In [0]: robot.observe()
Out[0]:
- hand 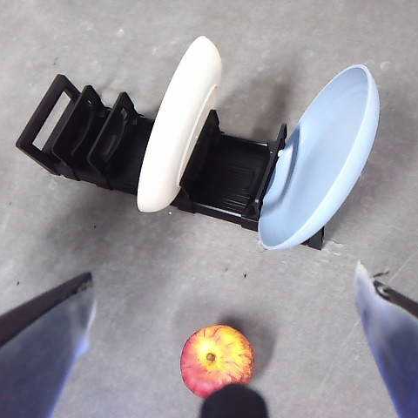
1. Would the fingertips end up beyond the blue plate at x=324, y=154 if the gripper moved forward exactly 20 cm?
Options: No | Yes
No
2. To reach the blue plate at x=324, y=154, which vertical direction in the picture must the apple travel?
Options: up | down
up
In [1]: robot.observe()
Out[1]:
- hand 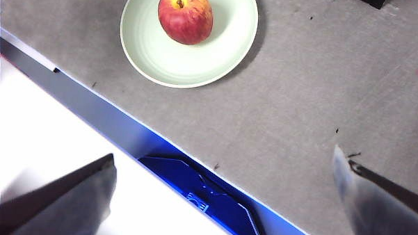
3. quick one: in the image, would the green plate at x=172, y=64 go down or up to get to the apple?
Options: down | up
up
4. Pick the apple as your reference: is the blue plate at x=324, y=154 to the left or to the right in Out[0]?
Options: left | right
right
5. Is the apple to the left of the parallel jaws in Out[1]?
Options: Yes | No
Yes
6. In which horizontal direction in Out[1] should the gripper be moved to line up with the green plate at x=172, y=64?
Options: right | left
left
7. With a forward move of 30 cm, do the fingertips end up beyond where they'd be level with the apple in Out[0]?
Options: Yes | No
Yes
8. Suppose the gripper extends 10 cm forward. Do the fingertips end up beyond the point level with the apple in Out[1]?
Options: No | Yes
No
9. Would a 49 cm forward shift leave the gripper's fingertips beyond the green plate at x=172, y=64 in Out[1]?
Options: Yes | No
Yes
